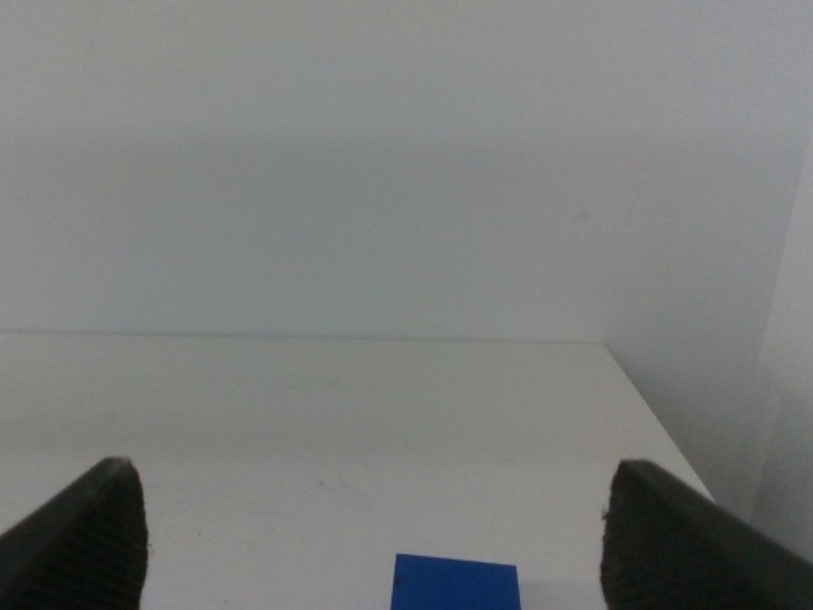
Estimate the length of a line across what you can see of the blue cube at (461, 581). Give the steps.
Actual span ≈ 5.2 cm
Edge pixels: (393, 581), (517, 581)
Span in the image = 517 - 393 = 124 px
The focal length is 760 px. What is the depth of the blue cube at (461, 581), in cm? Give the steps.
Depth = focal length * actual span / span in the image = 760 * 5.2 / 124 = 31.9 cm
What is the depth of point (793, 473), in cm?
61.5
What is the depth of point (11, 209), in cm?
64.2
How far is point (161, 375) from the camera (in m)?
0.602
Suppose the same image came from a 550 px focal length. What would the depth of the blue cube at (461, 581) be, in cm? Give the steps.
Depth = focal length * actual span / span in the image = 550 * 5.2 / 124 = 23.1 cm
